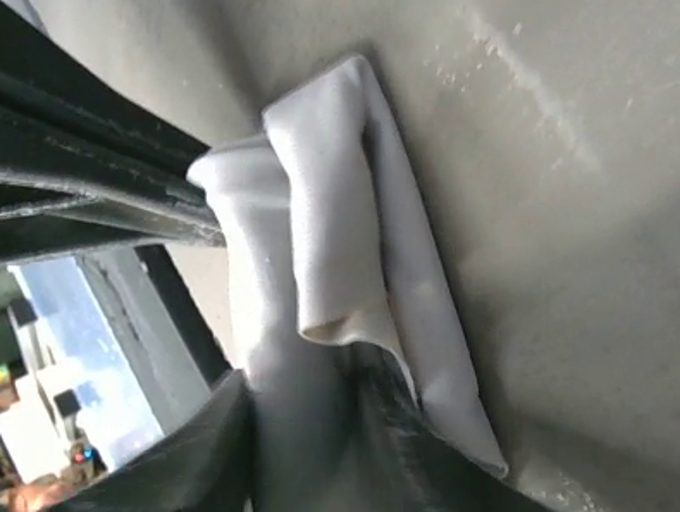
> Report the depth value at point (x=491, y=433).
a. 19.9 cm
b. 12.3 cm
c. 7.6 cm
b
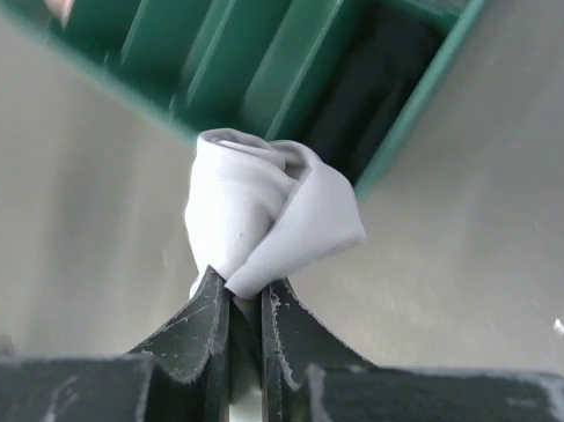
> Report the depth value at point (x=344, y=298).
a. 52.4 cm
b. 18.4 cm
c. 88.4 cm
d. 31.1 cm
d
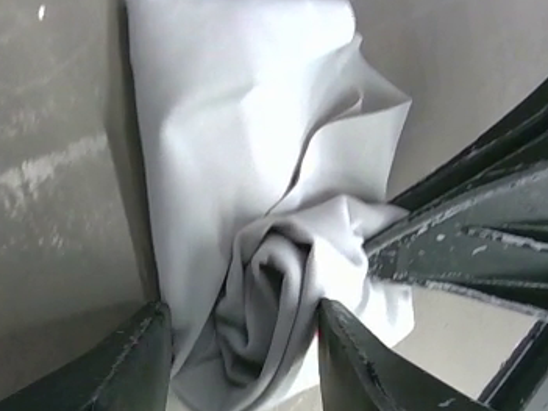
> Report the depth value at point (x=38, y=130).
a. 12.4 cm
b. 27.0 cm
a
